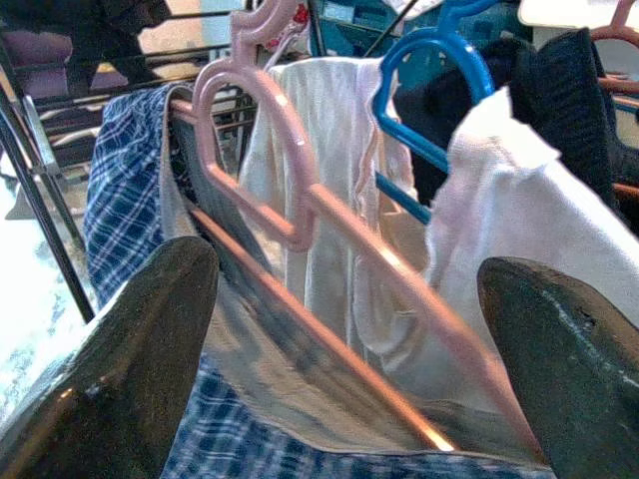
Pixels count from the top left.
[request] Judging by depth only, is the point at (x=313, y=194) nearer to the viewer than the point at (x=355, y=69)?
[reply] Yes.
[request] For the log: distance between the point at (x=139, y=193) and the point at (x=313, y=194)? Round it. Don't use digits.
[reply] Five inches.
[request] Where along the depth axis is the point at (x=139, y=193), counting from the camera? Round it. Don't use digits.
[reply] Ten inches.
